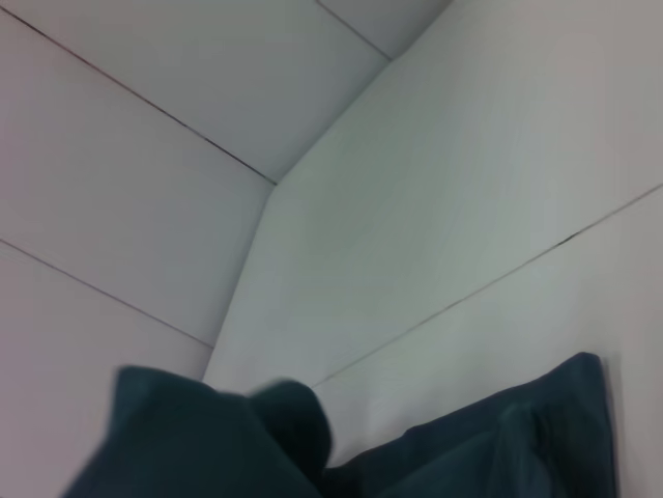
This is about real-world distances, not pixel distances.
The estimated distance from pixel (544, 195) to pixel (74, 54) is 91.2 cm.
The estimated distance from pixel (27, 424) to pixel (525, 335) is 73.6 cm.
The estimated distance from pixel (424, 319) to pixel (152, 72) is 78.0 cm.
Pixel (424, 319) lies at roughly 52.8 cm from the camera.
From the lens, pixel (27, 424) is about 86.7 cm away.
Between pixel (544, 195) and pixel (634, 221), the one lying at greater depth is pixel (544, 195).
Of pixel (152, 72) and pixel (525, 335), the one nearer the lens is pixel (525, 335).
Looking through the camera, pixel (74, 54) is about 108.7 cm away.
